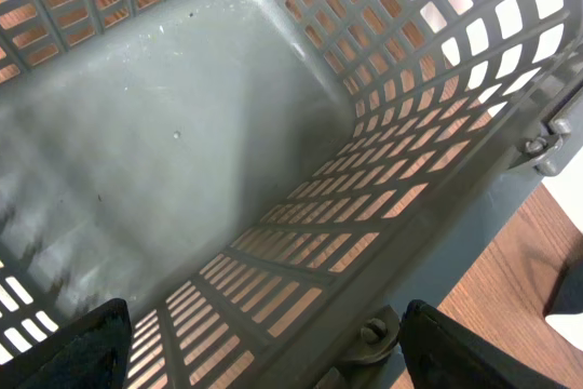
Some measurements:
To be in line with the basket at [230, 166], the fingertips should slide 3.3 centimeters to the left.
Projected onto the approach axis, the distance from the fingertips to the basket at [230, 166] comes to 26.7 centimeters.
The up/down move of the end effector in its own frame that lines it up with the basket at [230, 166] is 6.1 centimeters down.
